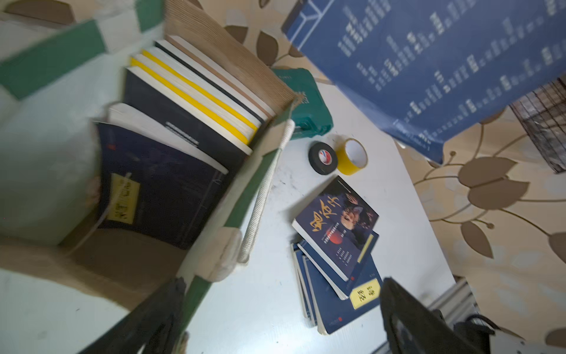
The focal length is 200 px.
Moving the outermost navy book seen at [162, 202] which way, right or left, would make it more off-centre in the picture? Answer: left
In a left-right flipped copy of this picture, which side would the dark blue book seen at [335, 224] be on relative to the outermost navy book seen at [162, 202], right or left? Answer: left
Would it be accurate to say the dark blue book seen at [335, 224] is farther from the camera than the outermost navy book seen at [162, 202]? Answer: yes
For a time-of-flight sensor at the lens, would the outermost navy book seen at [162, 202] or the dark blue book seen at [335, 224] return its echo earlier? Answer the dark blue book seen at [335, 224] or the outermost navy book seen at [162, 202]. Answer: the outermost navy book
